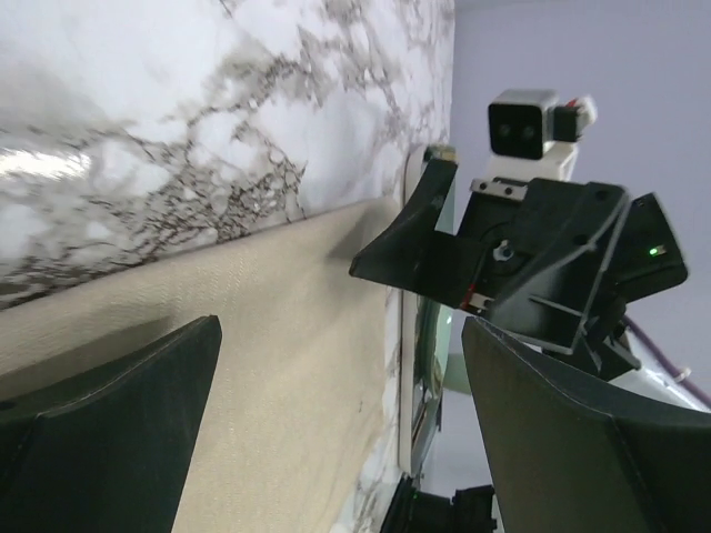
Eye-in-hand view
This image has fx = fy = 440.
Input: What's the range from the camera to the spot at pixel (327, 49)? Answer in a sentence.
Output: I'd say 26.7 centimeters.
Input: What's the range from the camera to the spot at pixel (28, 404)? Answer in a sentence.
Output: I'd say 7.4 centimeters.
Input: What's the range from the camera to the spot at pixel (519, 120)? Answer in a sentence.
Output: I'd say 29.1 centimeters.
Input: What's the range from the camera to the spot at pixel (346, 420)? Answer in a sentence.
Output: I'd say 35.7 centimeters.
Input: What's the range from the camera to the spot at pixel (227, 20)? Answer in a sentence.
Output: I'd say 17.5 centimeters.
